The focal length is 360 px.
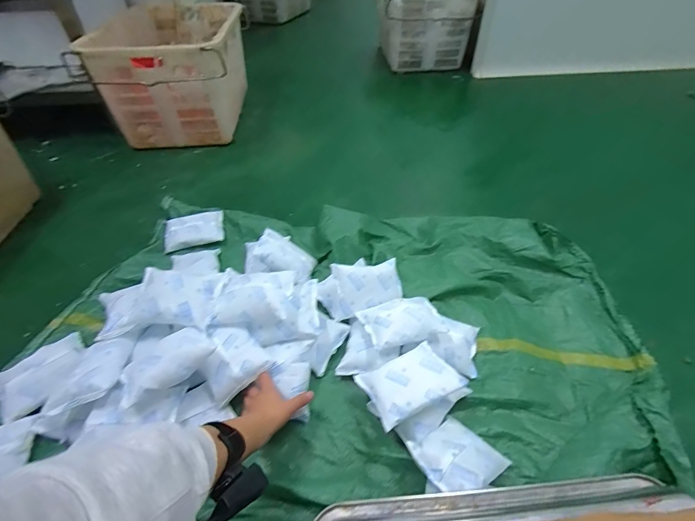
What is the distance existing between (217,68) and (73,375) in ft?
3.625

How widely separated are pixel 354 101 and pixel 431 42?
56.5 centimetres

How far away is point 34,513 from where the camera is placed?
20.8cm

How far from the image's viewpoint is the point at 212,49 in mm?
1179

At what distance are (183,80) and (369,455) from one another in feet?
4.160

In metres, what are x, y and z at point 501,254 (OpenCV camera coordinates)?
(0.379, -0.015, 0.878)

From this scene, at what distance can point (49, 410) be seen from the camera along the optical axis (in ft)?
1.821

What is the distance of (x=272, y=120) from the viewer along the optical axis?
1.522 meters

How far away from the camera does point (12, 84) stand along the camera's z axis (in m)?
1.273

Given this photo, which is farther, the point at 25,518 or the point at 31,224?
the point at 31,224

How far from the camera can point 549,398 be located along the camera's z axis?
655 mm

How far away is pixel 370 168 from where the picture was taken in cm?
130.3

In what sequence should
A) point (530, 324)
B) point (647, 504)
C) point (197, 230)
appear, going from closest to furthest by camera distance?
point (647, 504)
point (530, 324)
point (197, 230)

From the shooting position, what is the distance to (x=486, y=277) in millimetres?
829

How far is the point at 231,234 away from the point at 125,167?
1.956ft

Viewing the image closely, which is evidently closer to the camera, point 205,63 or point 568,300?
point 568,300

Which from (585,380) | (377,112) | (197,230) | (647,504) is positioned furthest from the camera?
(377,112)

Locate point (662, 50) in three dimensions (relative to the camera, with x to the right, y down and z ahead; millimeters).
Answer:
(1469, -977, 1662)

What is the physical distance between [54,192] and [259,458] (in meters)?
1.122

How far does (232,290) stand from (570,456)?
2.062 feet

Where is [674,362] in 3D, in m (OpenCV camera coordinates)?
(0.661, 0.205, 0.720)

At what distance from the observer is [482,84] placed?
71.51 inches

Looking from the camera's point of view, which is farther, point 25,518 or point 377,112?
point 377,112
